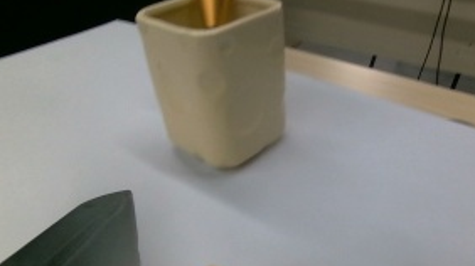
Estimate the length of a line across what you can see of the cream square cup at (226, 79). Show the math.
True size ≈ 9.4 cm
Endpoints: (154, 82), (284, 78)
Size in pixels = sqrt((284 - 154)^2 + (82 - 78)^2) = 130 px
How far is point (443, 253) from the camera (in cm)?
21.9
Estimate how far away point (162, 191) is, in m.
0.274
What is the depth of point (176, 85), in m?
0.249
